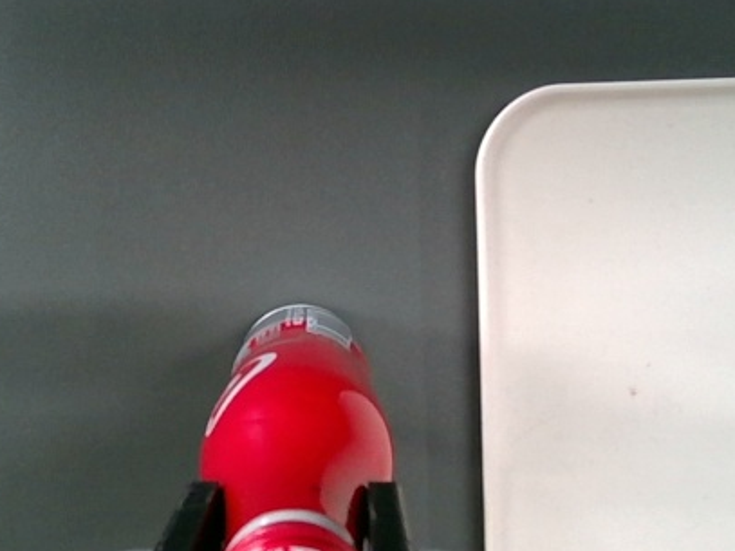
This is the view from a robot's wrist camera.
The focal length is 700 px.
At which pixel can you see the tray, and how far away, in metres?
(x=681, y=371), 0.308 meters
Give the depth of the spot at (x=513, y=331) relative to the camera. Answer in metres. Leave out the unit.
0.298
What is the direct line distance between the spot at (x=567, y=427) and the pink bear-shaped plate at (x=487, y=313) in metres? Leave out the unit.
not in the image
